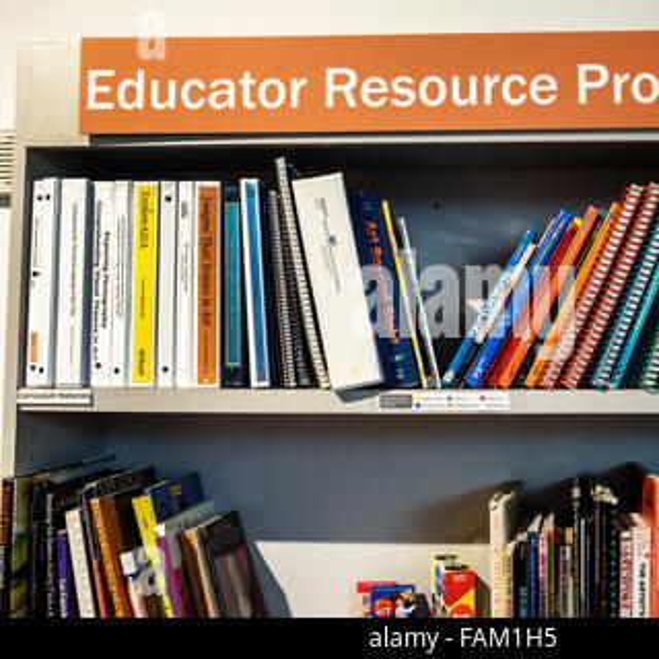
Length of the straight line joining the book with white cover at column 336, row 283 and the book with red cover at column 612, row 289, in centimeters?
36.2
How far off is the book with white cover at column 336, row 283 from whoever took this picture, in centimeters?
131.2
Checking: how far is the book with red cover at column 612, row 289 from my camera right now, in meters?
1.335
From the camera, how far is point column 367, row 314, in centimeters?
130.5
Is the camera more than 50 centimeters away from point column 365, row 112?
yes
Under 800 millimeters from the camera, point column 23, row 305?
no
